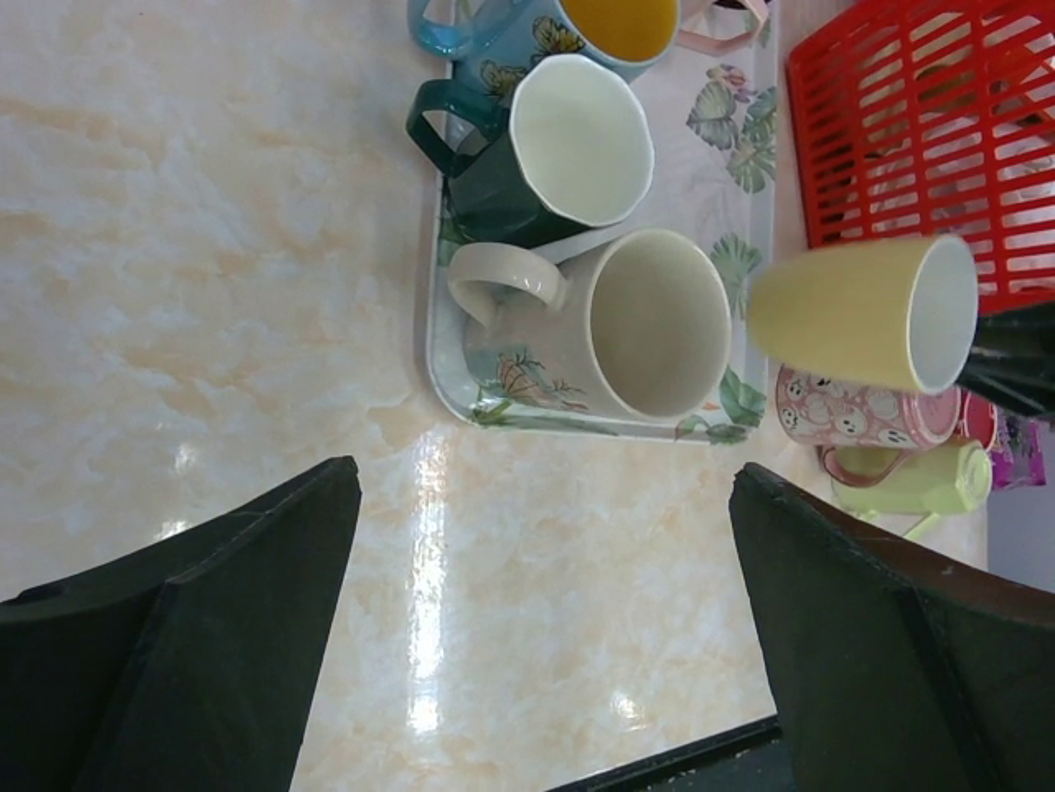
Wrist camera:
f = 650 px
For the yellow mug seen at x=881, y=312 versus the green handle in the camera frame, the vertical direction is down.
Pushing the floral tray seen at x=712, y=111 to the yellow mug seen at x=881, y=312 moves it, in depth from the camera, closer
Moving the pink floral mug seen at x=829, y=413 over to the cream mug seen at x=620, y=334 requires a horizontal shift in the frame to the left.
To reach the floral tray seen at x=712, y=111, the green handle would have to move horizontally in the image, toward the right.
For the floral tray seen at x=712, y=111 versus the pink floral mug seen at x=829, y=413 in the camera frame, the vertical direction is up.
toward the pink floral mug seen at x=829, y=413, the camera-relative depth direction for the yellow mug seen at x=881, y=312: farther
